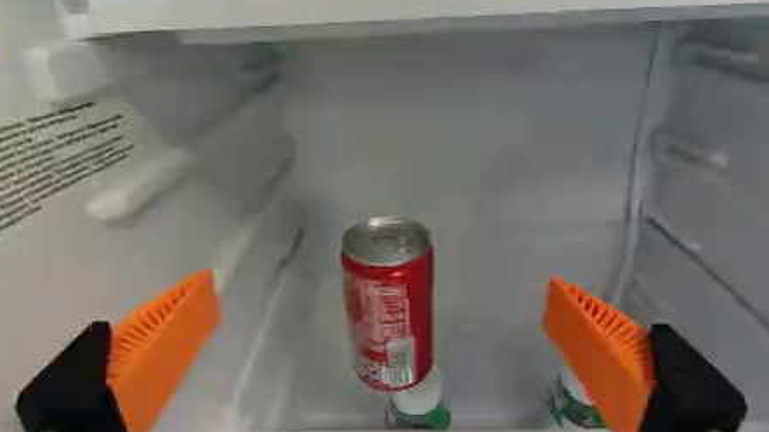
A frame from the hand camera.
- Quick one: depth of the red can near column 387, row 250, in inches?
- 9.6 inches.
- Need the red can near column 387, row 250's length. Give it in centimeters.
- 11.2 centimeters.
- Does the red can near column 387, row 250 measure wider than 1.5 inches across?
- Yes.
